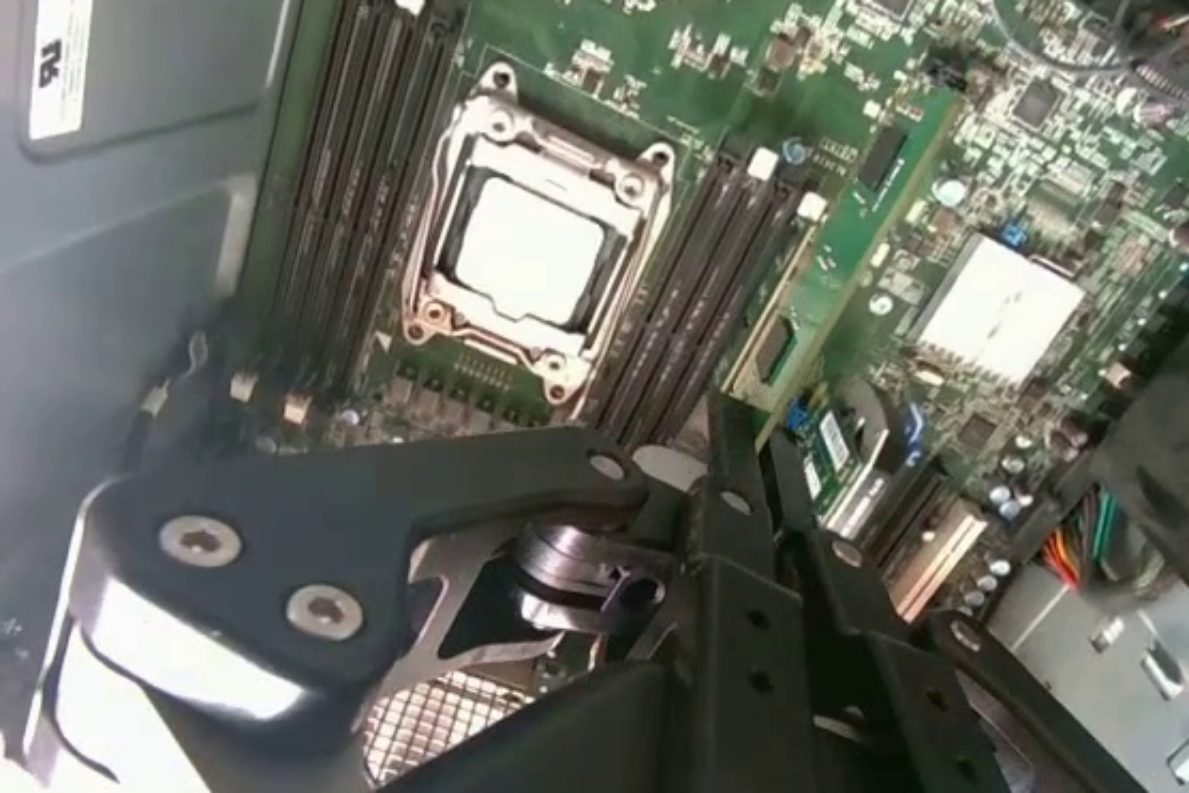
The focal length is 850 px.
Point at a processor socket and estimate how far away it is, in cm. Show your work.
Pixel: (539, 231)
Edges: (478, 347), (574, 135)
Apparent span = sqrt((574 - 478)**2 + (347 - 135)**2) = 233 px
Physical span ~ 8.2 cm
Depth = focal length * physical span / apparent span = 850 * 8.2 / 233 = 29.9 cm
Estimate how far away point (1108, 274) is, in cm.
30.0
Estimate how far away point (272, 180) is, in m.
0.285
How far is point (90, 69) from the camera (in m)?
0.179
